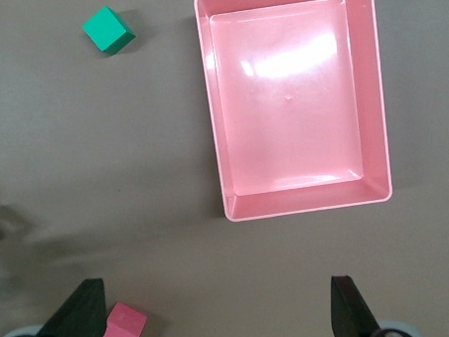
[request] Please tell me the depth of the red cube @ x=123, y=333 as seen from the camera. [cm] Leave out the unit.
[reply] 63.0
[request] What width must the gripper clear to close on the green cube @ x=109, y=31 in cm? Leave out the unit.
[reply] 5.5
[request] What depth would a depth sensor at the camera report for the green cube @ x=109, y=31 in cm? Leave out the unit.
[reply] 57.0
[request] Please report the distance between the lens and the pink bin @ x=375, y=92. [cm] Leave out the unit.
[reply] 54.8
